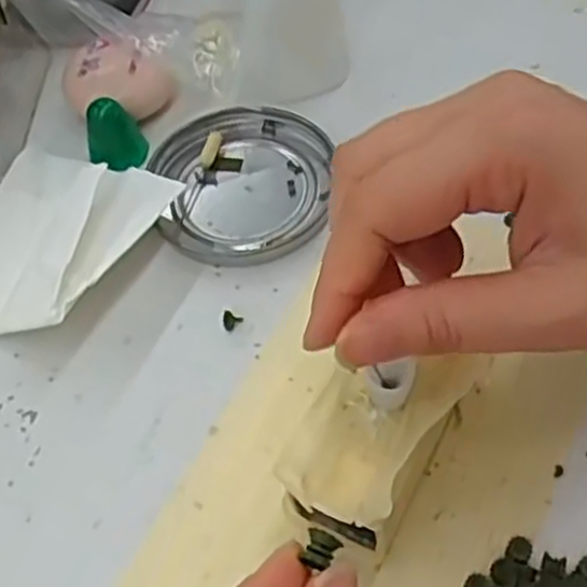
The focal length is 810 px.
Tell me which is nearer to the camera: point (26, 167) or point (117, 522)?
point (117, 522)

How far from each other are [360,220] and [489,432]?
4.04 inches

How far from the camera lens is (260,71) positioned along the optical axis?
35.6 cm

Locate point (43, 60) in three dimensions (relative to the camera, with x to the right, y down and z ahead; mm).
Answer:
(-117, -110, 386)

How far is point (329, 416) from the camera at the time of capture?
0.245m

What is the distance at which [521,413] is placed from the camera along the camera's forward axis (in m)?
0.272

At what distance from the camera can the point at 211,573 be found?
0.827ft

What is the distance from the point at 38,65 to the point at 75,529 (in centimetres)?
22.5

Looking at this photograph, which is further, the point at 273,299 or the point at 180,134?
the point at 180,134

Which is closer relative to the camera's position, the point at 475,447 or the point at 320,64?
the point at 475,447

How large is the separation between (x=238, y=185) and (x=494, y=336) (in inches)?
6.48

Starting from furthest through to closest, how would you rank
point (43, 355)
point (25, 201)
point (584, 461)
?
point (25, 201)
point (43, 355)
point (584, 461)

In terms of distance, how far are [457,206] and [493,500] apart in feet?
0.354

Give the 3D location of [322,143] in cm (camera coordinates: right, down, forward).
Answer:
(1.3, -6.4, 34.5)

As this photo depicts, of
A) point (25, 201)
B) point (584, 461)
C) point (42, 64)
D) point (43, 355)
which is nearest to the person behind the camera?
point (584, 461)

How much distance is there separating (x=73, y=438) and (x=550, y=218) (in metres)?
0.177

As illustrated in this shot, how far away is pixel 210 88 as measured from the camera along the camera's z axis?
348mm

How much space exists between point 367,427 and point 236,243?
0.362 ft

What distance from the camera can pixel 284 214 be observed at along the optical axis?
328 millimetres

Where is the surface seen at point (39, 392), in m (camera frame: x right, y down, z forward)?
(-0.091, 0.035, 0.295)

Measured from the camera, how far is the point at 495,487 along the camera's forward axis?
0.260 meters

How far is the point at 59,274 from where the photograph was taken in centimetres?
28.4

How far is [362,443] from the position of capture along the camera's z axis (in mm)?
239
